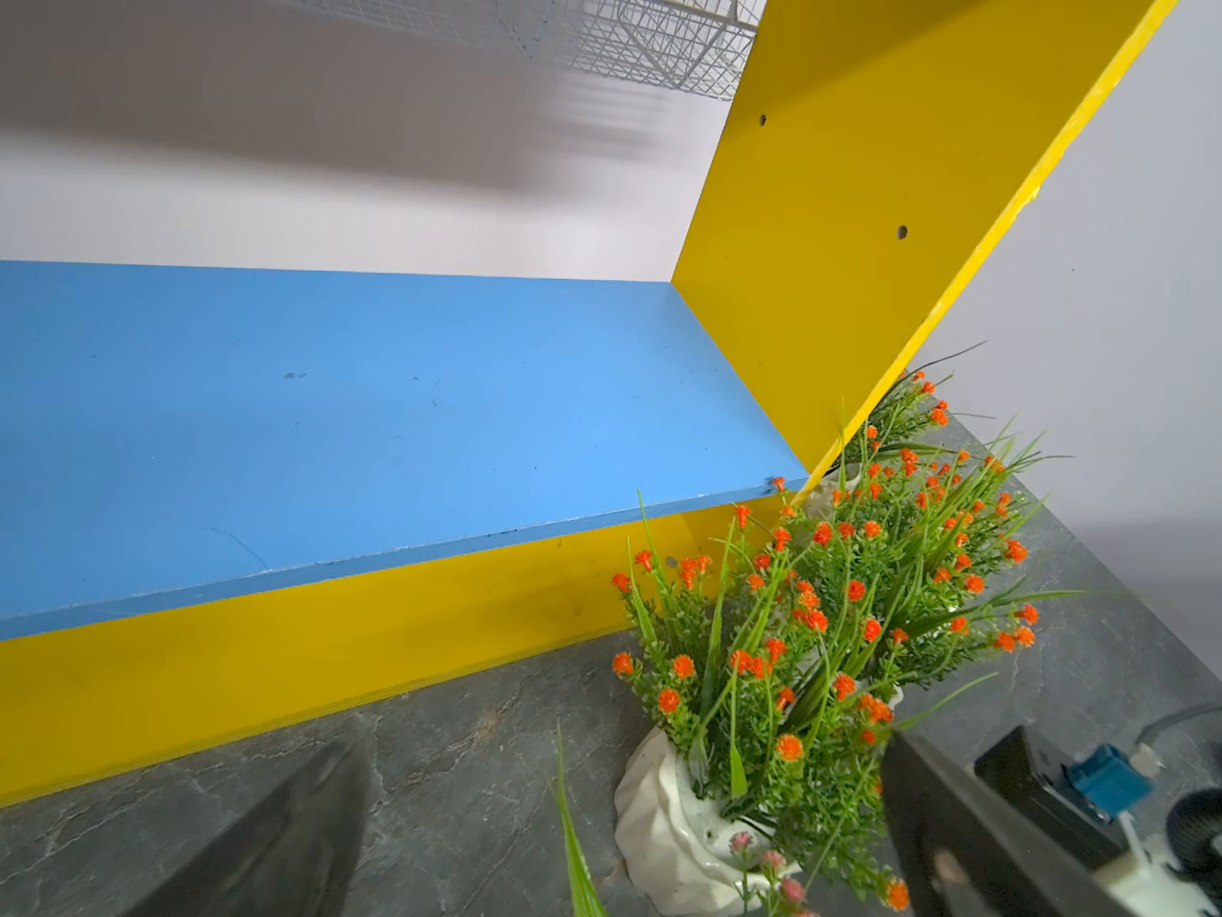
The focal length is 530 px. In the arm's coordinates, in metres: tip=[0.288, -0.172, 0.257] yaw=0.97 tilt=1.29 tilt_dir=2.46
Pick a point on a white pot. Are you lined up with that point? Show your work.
White pot: at (674, 837)
Going straight down, the gripper lands at: (525, 893)
Error right in the picture ≈ 0.077 m
Error up in the picture ≈ 0.035 m
Picture right, in the arm's axes = (cos(yaw), sin(yaw)) = (cos(0.97), sin(0.97)) = (0.565, 0.825)
Picture up, in the arm's axes = (-sin(yaw), cos(yaw)) = (-0.825, 0.565)
Move = error right · picture right + error up · picture up = 0.077 · (0.565, 0.825) + 0.035 · (-0.825, 0.565) = (0.015, 0.083) m
Target = tip + move = (0.288, -0.172) + (0.015, 0.083) = (0.303, -0.089) m
Distance to move = √(0.015² + 0.083²) = 0.084 m
Lined up (within 0.02 m)? 0.084 ≥ 0.02, so no
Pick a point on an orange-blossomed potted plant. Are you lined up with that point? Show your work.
Orange-blossomed potted plant: at (842, 605)
Going straight down, the gripper lands at: (525, 893)
Error right in the picture ≈ 0.142 m
Error up in the picture ≈ 0.112 m
Picture right, in the arm's axes = (cos(yaw), sin(yaw)) = (cos(0.97), sin(0.97)) = (0.565, 0.825)
Picture up, in the arm's axes = (-sin(yaw), cos(yaw)) = (-0.825, 0.565)
Move = error right · picture right + error up · picture up = 0.142 · (0.565, 0.825) + 0.112 · (-0.825, 0.565) = (-0.012, 0.180) m
Target = tip + move = (0.288, -0.172) + (-0.012, 0.180) = (0.276, 0.008) m
Distance to move = √((-0.012)² + 0.180²) = 0.180 m
Lined up (within 0.02 m)? 0.180 ≥ 0.02, so no
